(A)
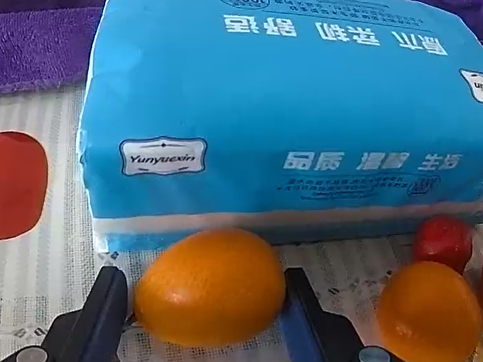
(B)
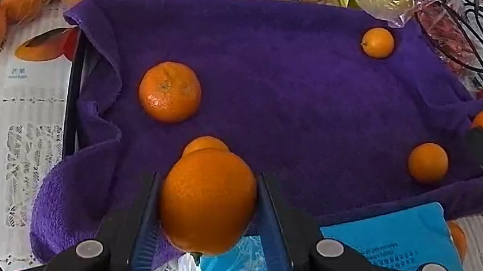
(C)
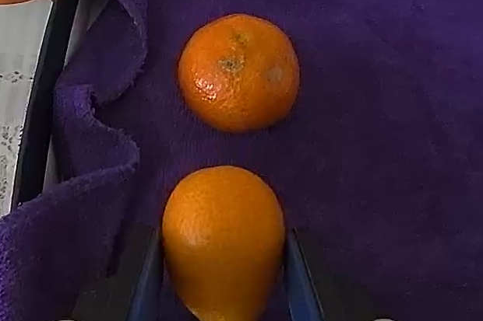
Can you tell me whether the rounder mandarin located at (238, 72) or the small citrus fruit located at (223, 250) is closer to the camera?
It's the small citrus fruit.
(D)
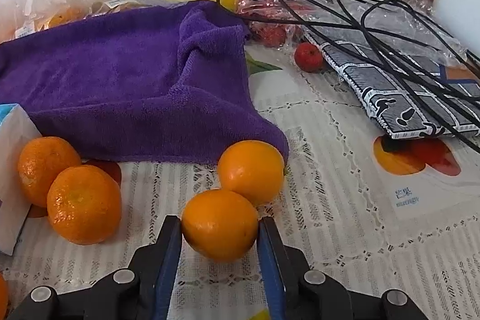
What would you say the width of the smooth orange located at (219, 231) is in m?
Around 0.032 m across.
